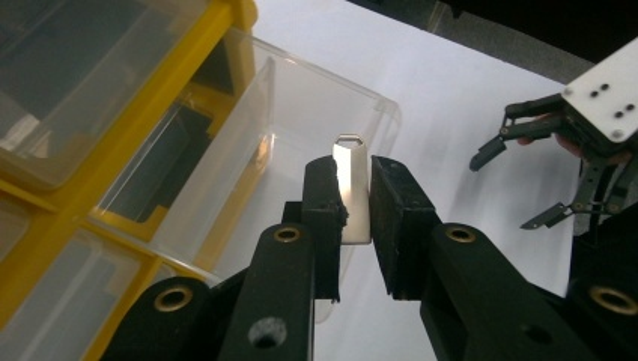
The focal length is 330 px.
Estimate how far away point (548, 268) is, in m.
0.352
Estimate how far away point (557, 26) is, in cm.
126.4
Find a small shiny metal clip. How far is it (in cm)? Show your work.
Position in the image: (348, 149)
Edge pixels: (348, 134), (354, 242)
Span in pixels = sqrt((354 - 348)^2 + (242 - 134)^2) = 108 px
Actual span: about 3.2 cm
Depth = focal length * actual span / span in pixels = 330 * 3.2 / 108 = 9.8 cm
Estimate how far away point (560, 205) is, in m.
0.282
